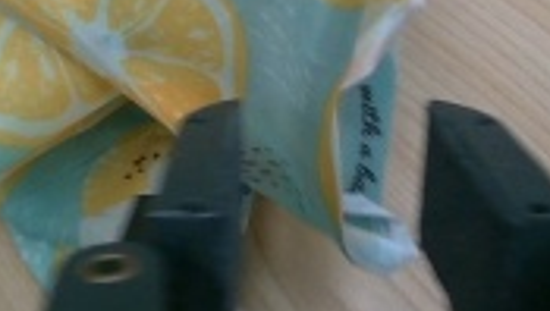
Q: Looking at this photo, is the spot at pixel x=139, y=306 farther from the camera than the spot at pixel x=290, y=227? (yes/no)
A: no
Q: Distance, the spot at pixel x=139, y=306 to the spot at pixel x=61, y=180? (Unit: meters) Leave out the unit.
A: 0.091
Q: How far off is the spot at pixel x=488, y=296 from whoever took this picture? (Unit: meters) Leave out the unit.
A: 0.077
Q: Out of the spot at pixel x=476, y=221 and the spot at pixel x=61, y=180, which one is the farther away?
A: spot at pixel x=61, y=180
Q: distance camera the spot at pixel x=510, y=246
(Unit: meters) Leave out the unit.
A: 0.072
